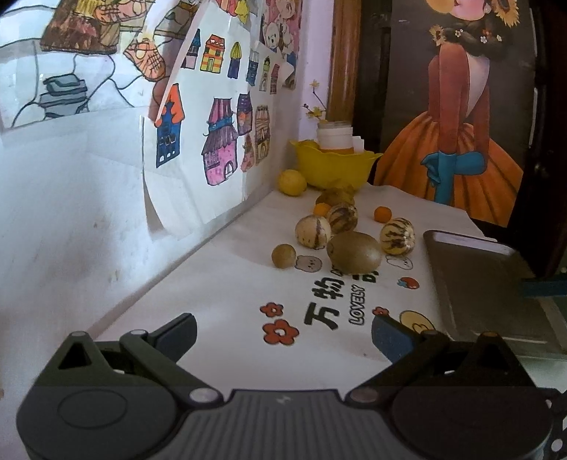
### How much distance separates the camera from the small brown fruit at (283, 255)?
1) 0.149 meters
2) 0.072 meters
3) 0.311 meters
3)

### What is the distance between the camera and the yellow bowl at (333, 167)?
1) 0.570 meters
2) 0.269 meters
1)

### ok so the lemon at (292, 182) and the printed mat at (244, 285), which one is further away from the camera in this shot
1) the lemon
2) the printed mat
1)

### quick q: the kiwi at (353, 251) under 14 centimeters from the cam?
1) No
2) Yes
1)

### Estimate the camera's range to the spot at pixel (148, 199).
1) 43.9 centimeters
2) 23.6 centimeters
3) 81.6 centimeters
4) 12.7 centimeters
2)

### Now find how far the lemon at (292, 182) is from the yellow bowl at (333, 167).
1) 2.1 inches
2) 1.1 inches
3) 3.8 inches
3)

